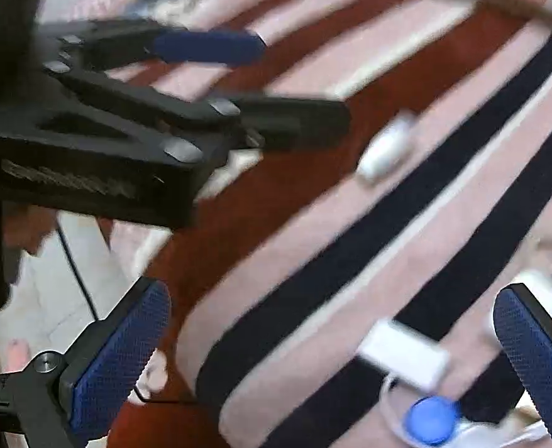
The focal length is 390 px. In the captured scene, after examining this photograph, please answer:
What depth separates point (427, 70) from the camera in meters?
0.346

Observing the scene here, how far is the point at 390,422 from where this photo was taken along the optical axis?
0.198 metres

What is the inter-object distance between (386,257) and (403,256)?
0.012 metres

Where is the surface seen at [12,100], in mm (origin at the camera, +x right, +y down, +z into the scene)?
(-81, -33, 93)

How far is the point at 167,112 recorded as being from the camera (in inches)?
4.42

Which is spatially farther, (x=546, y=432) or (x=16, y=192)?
(x=546, y=432)

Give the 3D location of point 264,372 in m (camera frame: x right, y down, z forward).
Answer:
(-0.009, 0.096, 0.237)

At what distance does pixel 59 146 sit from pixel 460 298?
0.232m

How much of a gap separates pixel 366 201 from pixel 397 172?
3.7 centimetres

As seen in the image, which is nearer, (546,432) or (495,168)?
(546,432)

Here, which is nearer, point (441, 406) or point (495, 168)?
point (441, 406)

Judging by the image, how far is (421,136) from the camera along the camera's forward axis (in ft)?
0.994

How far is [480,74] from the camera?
0.327m

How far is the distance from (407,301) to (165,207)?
0.185 metres

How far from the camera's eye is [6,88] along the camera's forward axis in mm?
95

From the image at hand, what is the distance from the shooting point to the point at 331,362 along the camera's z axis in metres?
0.230

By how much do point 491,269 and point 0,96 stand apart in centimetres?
27.5

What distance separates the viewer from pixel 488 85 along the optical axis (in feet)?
1.038

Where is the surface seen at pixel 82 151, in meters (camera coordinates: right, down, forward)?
(-0.050, -0.017, 0.090)

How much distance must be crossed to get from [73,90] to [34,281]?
3.895 feet

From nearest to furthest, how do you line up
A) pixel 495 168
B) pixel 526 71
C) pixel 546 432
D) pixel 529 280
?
pixel 546 432 < pixel 529 280 < pixel 495 168 < pixel 526 71

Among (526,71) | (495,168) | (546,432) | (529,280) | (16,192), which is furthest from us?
(526,71)

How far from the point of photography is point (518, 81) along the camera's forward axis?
309 mm
